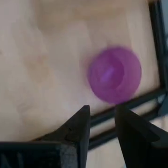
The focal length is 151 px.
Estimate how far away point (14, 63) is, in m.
0.283
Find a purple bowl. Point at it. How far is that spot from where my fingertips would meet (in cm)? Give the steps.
Where the fingertips would meet: at (101, 110), depth ≈ 10.9 cm
Purple bowl: at (115, 80), depth ≈ 35.3 cm
Forward = object depth - fingertip depth = 35.3 - 10.9 = 24.4 cm
Right of the fingertips ≈ 5.4 cm
Down from the fingertips ≈ -3.1 cm
Distance = √(forward² + right² + down²) = √(24.4² + 5.4² + (-3.1)²) = 25.2 cm
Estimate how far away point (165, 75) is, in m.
0.383
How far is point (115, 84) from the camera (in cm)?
35.5
